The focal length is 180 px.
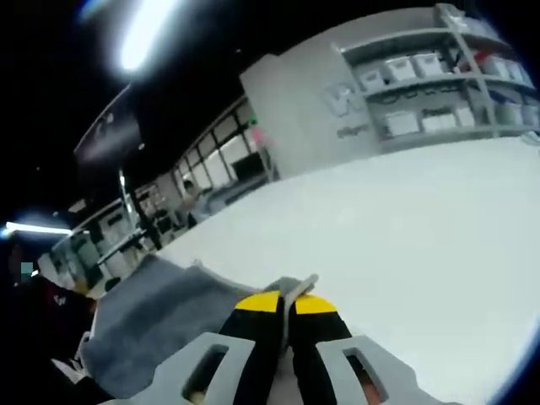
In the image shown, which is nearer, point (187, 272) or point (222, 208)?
point (187, 272)

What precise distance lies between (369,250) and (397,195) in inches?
6.82

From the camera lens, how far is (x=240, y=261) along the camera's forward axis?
30.5 cm

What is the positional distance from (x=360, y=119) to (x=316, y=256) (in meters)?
2.509

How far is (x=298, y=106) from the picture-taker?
7.918 feet

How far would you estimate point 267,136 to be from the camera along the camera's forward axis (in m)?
2.832

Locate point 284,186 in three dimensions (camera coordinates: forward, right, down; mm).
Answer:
(843, 15, -111)

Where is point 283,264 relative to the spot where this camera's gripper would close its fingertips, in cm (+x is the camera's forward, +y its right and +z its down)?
(11.9, -0.8, 2.2)

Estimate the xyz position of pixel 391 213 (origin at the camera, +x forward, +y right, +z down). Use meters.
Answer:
(0.248, 0.176, 0.006)

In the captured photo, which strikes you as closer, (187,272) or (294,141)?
(187,272)

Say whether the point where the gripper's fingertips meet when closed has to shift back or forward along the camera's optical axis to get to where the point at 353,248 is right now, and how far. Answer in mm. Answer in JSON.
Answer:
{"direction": "forward", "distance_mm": 89}

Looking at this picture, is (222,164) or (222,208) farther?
(222,164)

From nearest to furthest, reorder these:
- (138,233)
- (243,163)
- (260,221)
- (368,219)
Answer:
(368,219) < (260,221) < (138,233) < (243,163)

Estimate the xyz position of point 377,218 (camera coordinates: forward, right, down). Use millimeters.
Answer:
(257, 153, 12)

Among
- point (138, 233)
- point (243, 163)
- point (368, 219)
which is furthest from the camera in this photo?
point (243, 163)

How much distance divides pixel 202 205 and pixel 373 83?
2.759 metres

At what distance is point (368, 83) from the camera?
1439 millimetres

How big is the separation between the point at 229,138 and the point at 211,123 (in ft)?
2.341

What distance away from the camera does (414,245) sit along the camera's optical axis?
0.537 ft

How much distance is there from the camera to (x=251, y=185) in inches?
106.98

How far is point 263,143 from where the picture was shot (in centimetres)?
282.1

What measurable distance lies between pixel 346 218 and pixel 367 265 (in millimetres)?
138

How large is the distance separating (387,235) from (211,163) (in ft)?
16.895

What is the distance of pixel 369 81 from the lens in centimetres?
141.7

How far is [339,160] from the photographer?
254.0 centimetres

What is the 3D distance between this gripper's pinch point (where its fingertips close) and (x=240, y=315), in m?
0.061

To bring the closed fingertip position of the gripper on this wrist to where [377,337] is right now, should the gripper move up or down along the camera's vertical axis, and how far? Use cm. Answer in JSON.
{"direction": "down", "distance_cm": 4.1}
